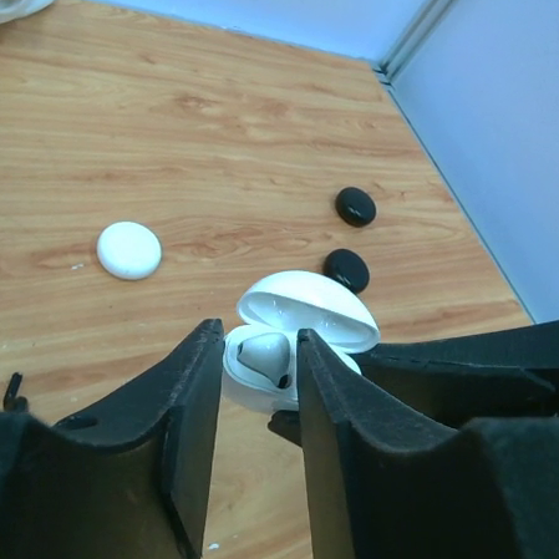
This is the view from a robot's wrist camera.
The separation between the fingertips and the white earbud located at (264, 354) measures 6 millimetres.
